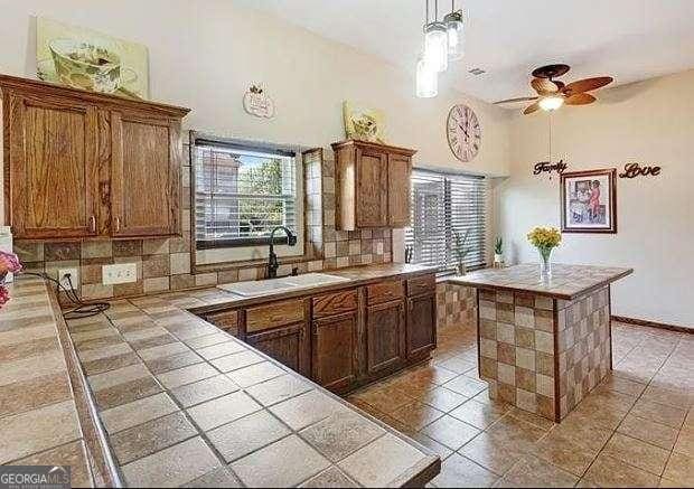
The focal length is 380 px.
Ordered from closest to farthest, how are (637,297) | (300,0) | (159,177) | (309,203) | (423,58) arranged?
(423,58)
(159,177)
(300,0)
(309,203)
(637,297)

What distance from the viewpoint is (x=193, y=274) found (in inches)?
99.0

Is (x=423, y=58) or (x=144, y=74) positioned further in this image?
(x=144, y=74)

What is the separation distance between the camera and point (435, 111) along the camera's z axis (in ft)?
13.9

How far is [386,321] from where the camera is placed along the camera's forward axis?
2908 millimetres

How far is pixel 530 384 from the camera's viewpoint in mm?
2400

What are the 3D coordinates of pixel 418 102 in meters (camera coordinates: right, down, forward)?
(0.76, -1.52, 4.03)

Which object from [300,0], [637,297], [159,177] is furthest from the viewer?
[637,297]

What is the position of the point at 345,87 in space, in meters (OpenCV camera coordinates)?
(-0.01, -1.39, 3.35)

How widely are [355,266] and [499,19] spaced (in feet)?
7.48

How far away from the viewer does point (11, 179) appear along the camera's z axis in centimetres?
172

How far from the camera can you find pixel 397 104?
381 cm

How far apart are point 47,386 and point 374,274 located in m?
2.27

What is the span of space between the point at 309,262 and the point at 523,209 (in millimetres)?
3533

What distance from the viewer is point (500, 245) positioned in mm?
5277

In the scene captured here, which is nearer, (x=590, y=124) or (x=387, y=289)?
(x=387, y=289)

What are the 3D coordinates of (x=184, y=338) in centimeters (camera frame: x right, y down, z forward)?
(-63, 36, 145)

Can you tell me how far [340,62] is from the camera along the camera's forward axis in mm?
3309

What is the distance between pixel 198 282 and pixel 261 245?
0.60 meters

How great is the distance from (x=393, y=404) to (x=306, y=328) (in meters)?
0.84

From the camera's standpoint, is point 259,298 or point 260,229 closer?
point 259,298

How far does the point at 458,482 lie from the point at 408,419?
2.31m

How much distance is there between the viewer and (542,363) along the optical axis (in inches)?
92.0
